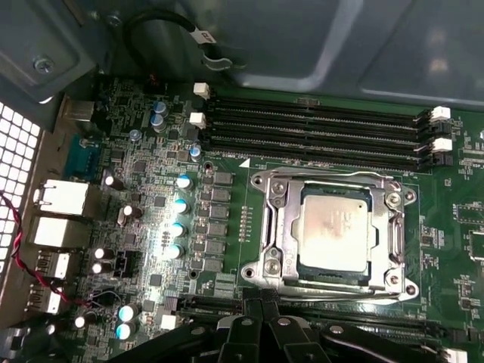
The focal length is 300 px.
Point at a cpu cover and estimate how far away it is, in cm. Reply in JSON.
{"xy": [277, 218], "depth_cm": 17.6}
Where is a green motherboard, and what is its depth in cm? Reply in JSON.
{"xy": [227, 249], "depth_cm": 17.7}
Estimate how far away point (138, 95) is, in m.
0.200
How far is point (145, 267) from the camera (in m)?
0.175
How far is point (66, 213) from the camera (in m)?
0.155
